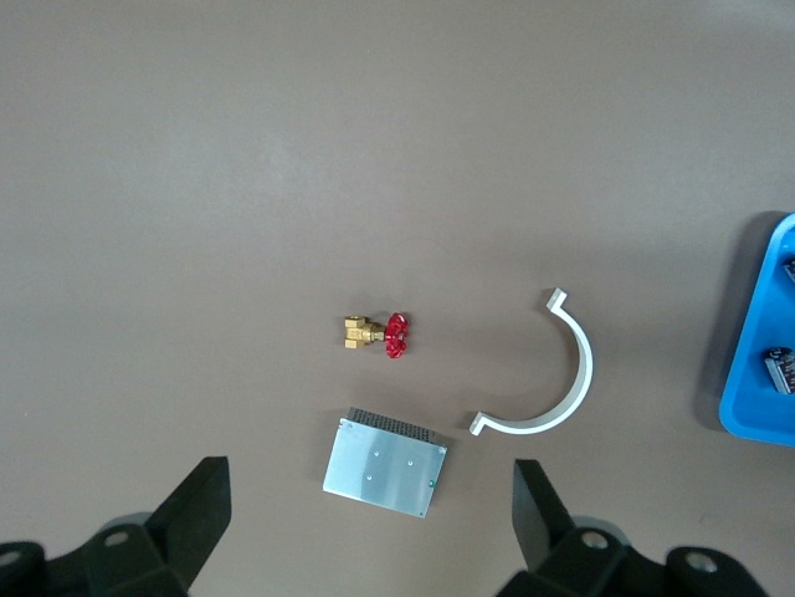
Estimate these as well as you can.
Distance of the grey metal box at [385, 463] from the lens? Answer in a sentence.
From the viewpoint of this photo, the grey metal box at [385, 463] is 57.0 cm away.
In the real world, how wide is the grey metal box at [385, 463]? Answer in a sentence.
The real width of the grey metal box at [385, 463] is roughly 12.8 cm.
